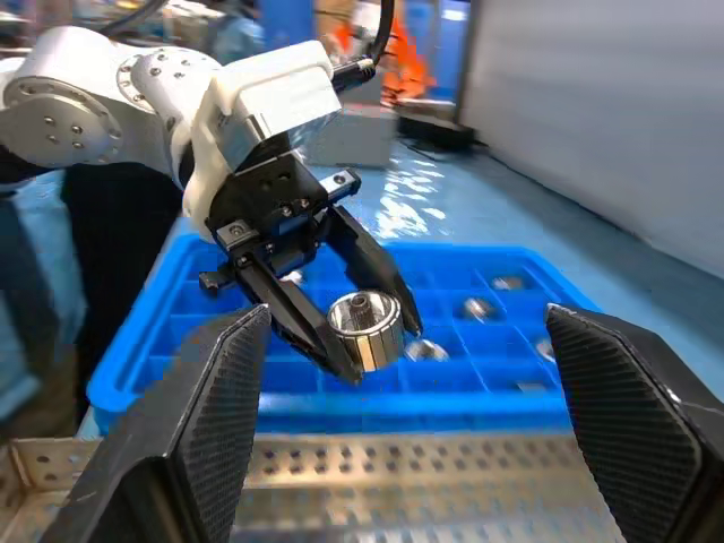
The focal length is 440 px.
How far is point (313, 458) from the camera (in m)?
0.252
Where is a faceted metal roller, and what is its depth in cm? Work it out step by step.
Position in the image: (365, 319)
Edge pixels: (351, 294), (394, 359)
Size in pixels = sqrt((394 - 351)**2 + (359 - 294)**2) = 78 px
True size ~ 3.5 cm
Distance = focal length * true size / size in pixels = 440 * 3.5 / 78 = 19.7 cm
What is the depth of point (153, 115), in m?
0.240
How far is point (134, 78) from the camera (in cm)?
24.2
